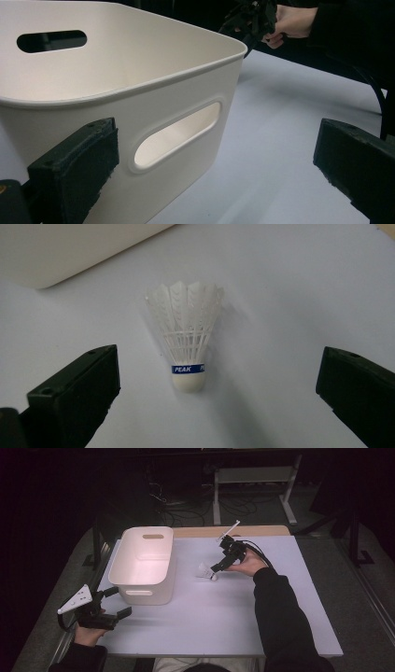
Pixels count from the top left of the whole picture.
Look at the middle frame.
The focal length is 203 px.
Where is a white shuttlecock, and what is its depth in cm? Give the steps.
Pixel: (186, 333)
Edge pixels: (172, 381), (185, 285)
Span in pixels = √((185 − 172)² + (381 − 285)²) = 97 px
True span ≈ 7.3 cm
Depth = focal length × true span ÷ span in pixels = 203 × 7.3 ÷ 97 = 15.3 cm
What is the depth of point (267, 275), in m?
0.196
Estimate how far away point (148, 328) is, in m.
0.192
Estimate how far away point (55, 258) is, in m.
0.184
